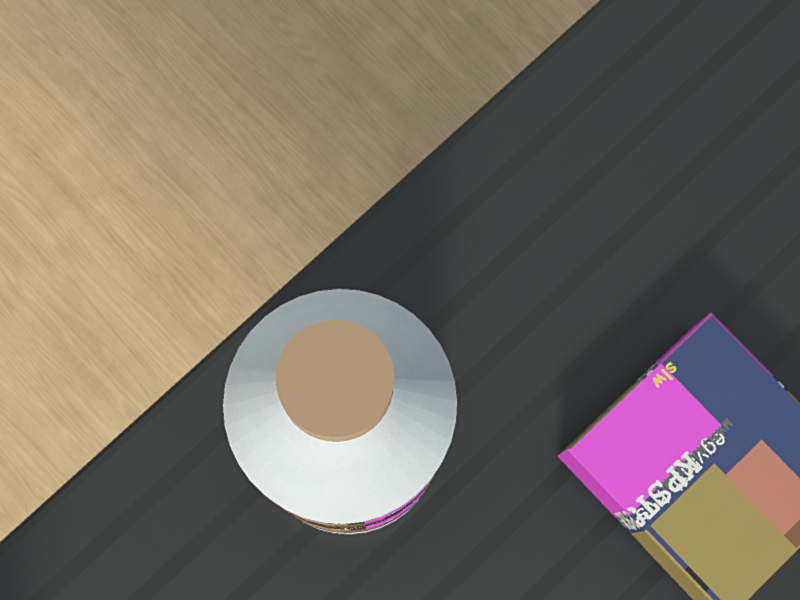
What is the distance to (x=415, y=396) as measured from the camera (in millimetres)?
371

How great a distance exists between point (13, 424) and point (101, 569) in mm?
982

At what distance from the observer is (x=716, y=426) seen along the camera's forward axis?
1.583 feet

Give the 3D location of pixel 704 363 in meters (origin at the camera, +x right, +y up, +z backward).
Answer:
(0.110, -0.023, -0.487)

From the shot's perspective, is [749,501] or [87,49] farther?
[87,49]

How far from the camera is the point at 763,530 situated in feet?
1.56

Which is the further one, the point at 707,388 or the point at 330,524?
the point at 707,388

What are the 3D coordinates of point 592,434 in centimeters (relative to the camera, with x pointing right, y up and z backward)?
(6.9, -4.8, -48.1)

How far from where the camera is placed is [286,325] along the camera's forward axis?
38.1 centimetres

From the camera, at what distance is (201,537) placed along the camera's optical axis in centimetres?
49.9

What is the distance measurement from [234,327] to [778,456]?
1024mm

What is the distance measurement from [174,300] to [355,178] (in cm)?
24.0

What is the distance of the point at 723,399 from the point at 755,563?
5.9cm

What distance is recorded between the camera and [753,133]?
1.753 ft

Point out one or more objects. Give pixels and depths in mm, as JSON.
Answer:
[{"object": "bottle", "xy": [340, 409], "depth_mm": 338}]

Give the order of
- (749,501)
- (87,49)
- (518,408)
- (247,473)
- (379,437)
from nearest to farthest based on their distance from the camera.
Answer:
(379,437) < (247,473) < (749,501) < (518,408) < (87,49)

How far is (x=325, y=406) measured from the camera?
339mm

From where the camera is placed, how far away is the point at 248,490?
503mm
